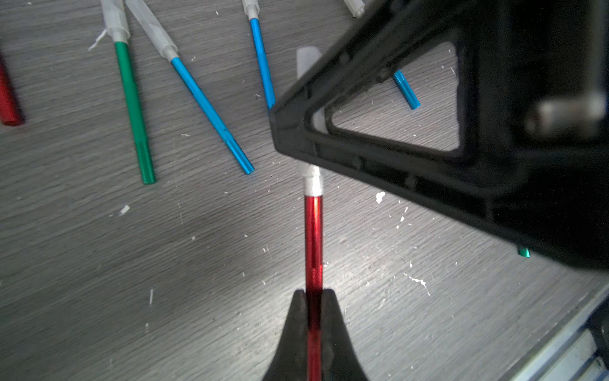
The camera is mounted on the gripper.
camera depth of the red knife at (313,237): 8.2cm
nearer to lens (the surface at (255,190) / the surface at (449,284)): The surface at (255,190)
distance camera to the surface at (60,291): 13.0cm
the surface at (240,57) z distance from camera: 17.2cm
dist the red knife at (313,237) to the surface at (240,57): 15.7cm
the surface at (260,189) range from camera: 16.5cm
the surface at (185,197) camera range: 15.2cm
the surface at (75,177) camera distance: 13.8cm
